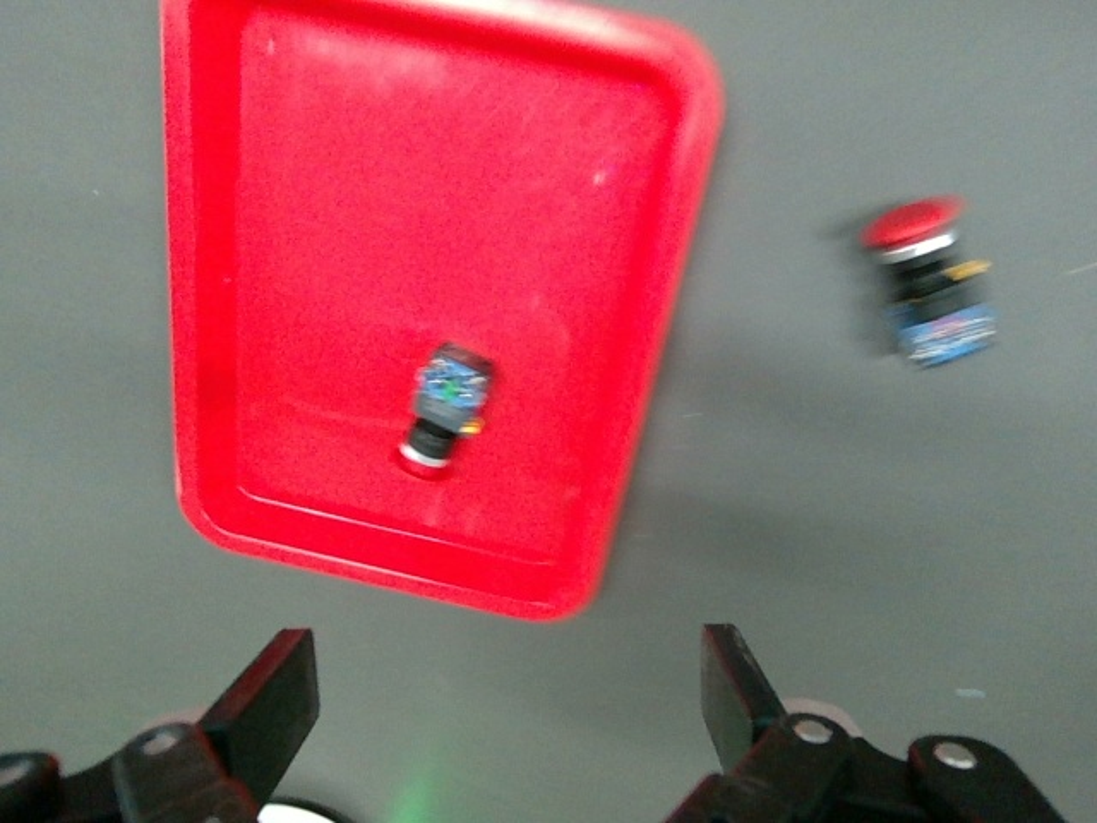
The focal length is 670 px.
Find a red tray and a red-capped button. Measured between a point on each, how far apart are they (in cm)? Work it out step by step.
Red tray: at (401, 175), depth ≈ 35.0 cm
Red-capped button: at (928, 218), depth ≈ 31.0 cm
Difference in the image plane ≈ 25.9 cm
Depth difference = 35.0 - 31.0 = 4.0 cm
Straight-line distance = sqrt(difference in the image plane^2 + depth difference^2) = sqrt(25.9^2 + 4.0^2) = 26.2 cm
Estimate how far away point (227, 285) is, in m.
0.377
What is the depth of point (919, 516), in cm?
39.4
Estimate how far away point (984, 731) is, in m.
0.447
